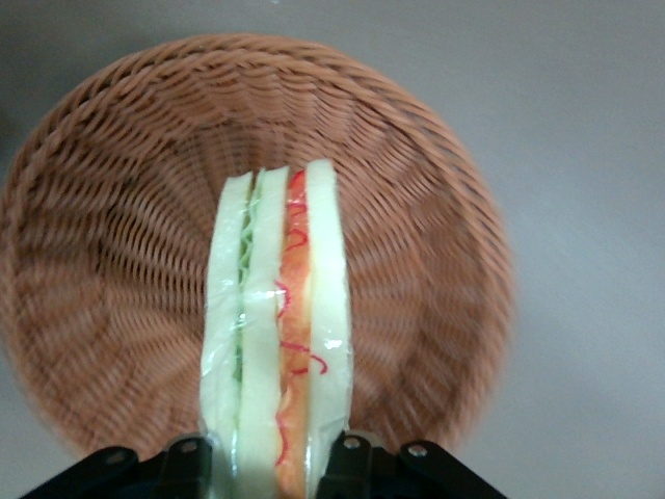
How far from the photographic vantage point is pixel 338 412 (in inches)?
4.85

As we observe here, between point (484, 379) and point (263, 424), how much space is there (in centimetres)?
15.6

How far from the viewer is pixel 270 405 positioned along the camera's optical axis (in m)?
0.12

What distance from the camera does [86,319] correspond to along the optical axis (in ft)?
0.86

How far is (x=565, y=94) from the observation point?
244 mm

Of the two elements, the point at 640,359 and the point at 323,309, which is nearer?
the point at 323,309

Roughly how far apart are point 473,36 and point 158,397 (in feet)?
1.02

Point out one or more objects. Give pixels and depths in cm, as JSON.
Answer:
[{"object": "sandwich", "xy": [278, 333], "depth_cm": 12.9}]

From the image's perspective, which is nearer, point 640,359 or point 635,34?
point 635,34

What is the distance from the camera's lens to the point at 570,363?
0.29 meters

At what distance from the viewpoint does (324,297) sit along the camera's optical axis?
0.14 meters

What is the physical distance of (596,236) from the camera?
0.27 metres

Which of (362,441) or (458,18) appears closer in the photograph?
(362,441)

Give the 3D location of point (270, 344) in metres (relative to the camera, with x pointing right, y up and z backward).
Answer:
(-0.020, -0.028, -0.128)

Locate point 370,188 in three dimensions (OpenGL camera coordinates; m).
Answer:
(0.021, 0.040, -0.246)

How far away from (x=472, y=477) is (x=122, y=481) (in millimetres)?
88

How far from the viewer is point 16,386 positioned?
0.993 ft

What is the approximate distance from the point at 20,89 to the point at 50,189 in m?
0.08
